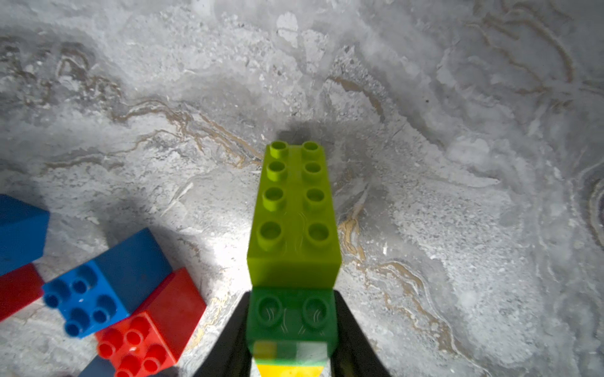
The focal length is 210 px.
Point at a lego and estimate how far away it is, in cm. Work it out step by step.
Pixel: (97, 293)
Opposite edges: (93, 259), (126, 317)
Size in the image = √((126 − 93)² + (317 − 259)²) = 67 px
True size ≈ 3.1 cm
Distance = focal length × true size / size in the image = 210 × 3.1 / 67 = 9.7 cm
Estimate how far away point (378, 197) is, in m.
0.131
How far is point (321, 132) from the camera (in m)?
0.125
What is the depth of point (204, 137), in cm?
12.7
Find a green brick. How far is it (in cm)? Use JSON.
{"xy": [294, 258], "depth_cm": 6.9}
